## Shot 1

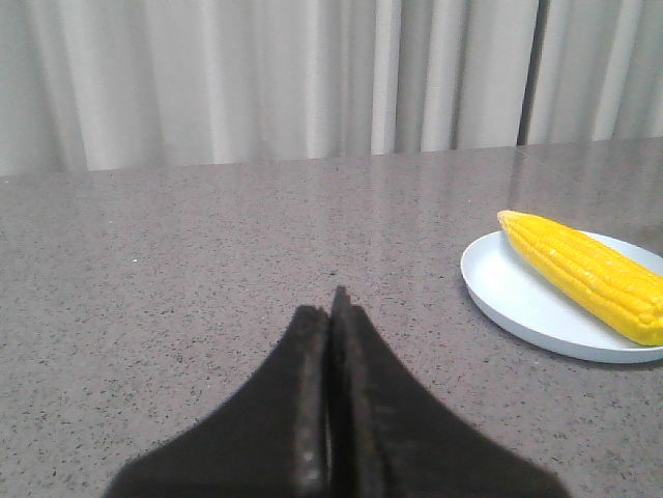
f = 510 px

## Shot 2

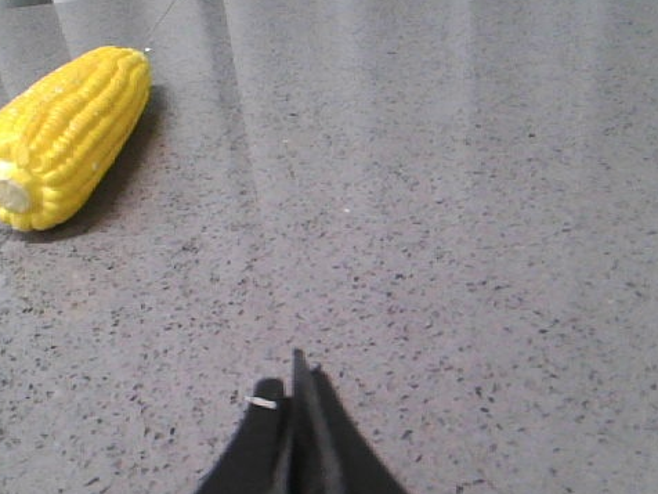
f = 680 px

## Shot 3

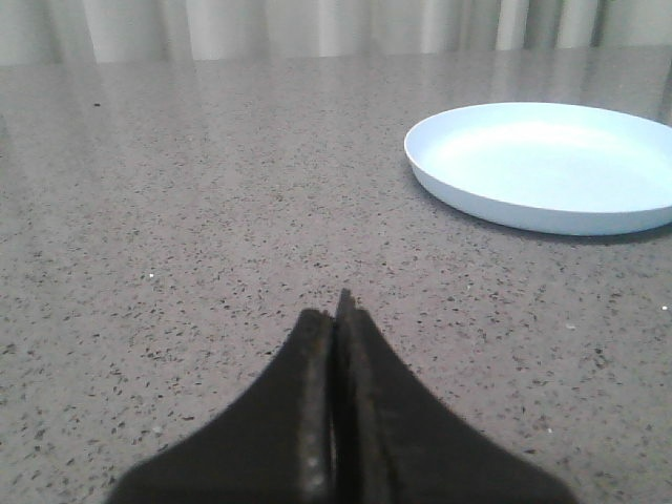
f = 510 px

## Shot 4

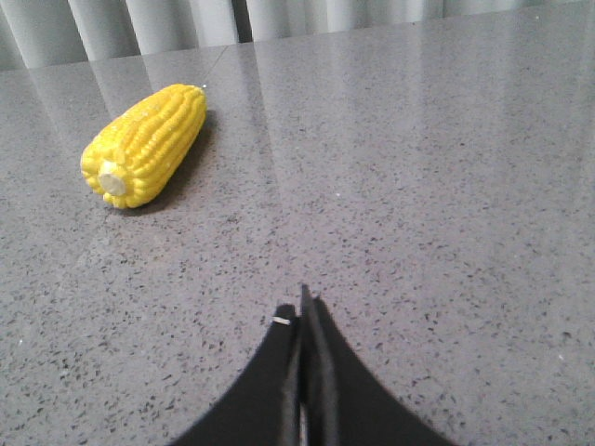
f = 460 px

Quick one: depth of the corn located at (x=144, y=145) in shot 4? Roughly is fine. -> 29 cm
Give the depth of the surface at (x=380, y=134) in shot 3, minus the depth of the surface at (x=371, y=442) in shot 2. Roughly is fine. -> 24 cm
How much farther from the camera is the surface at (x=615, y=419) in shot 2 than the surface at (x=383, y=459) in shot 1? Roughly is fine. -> 12 cm
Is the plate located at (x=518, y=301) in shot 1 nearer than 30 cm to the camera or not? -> No
